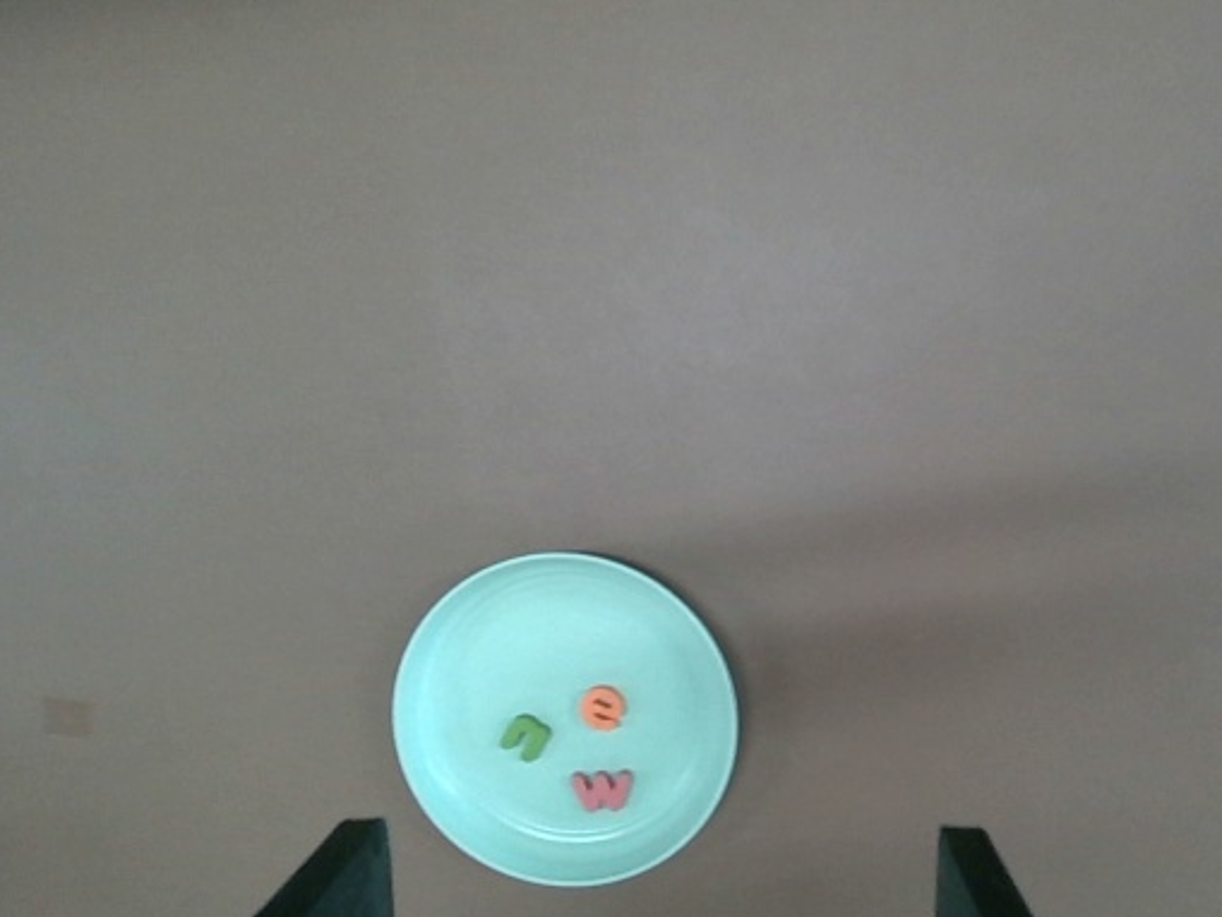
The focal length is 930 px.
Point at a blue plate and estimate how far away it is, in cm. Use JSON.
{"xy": [570, 783], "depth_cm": 55.5}
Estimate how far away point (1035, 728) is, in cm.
54.1
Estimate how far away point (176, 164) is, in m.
0.531
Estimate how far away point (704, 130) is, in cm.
51.3
